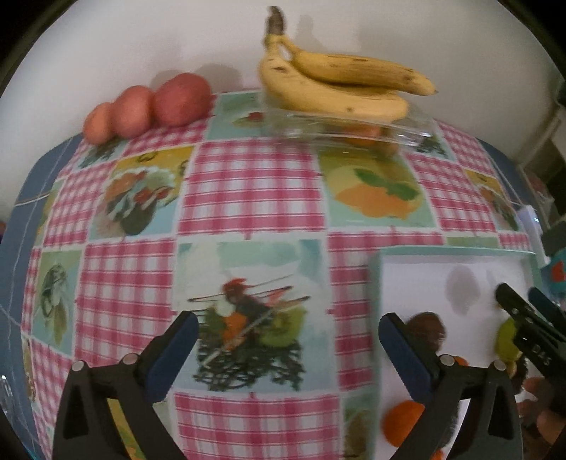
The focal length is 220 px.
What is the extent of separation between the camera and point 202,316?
14.8 centimetres

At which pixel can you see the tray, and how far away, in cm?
[374, 283], 13.9 cm

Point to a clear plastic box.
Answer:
(353, 130)

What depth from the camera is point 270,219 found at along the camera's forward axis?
0.175 meters

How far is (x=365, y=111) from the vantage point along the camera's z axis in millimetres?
162

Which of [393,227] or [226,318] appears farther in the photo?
[393,227]

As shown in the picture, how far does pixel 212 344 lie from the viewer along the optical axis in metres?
0.141

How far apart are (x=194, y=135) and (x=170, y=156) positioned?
43 mm

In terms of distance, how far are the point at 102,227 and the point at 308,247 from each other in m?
0.212

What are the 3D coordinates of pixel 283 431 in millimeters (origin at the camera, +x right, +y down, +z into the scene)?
(-2, 133, 117)

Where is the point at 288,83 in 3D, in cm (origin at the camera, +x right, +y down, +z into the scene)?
(0.2, -14.2, 14.6)

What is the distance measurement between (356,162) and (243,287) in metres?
0.169

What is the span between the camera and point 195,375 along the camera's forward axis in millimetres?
130

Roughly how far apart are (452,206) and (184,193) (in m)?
0.287

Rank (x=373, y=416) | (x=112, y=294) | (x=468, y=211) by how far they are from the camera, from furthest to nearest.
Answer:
(x=468, y=211) → (x=112, y=294) → (x=373, y=416)

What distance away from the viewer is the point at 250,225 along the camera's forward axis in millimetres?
172

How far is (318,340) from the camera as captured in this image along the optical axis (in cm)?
14.6

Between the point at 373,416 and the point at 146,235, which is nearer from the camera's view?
the point at 373,416

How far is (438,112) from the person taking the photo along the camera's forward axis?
10.68 inches
